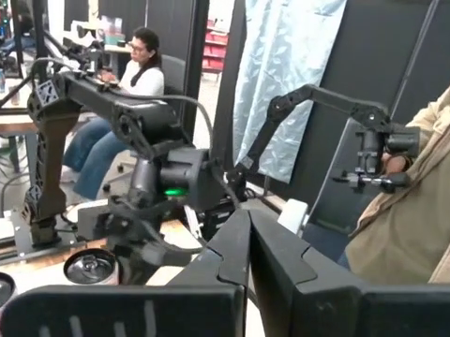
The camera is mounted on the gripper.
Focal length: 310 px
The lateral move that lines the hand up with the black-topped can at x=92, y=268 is 15.1 cm left.
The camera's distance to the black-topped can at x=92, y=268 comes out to 32.7 cm.
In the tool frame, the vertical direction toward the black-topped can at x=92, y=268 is down.
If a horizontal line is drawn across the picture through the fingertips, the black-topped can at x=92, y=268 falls below it.
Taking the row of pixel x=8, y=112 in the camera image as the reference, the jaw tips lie below it.
